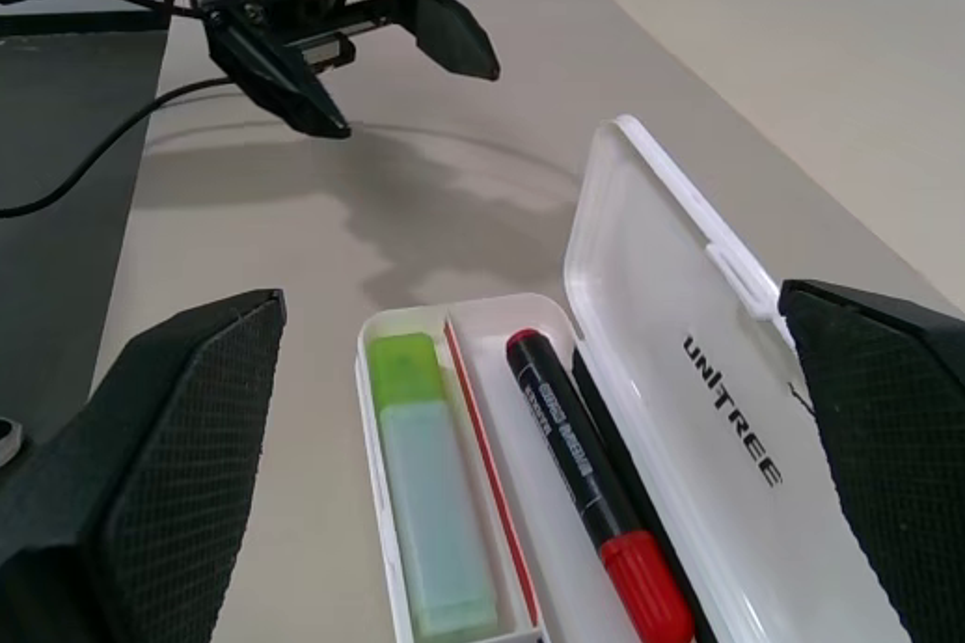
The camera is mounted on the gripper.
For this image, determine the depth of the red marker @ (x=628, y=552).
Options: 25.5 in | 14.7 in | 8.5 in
8.5 in
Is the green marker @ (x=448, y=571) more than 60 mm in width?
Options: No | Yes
No
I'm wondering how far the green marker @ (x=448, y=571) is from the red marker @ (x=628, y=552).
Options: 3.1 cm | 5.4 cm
5.4 cm
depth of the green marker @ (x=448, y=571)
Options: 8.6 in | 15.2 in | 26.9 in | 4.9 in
8.6 in
